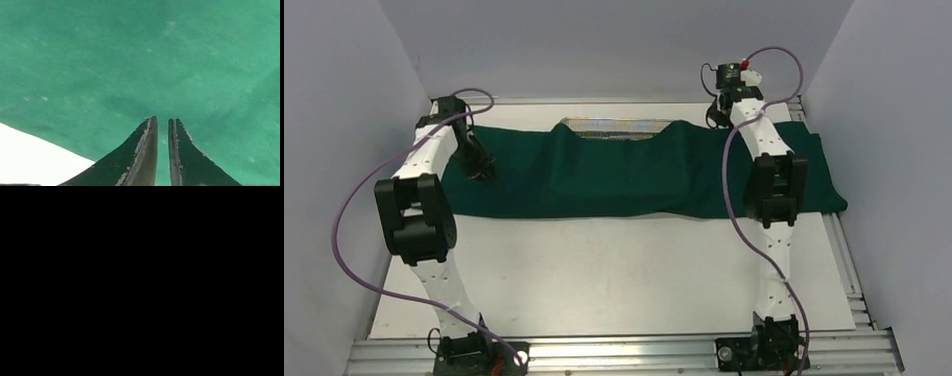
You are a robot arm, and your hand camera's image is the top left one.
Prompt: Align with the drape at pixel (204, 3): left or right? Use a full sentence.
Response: Horizontally, the drape at pixel (204, 3) is offset from the gripper to the right.

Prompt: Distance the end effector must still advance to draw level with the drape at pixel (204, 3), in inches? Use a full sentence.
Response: Looking down the gripper's axis, the fingertips are behind the drape at pixel (204, 3) by 2.6 in.

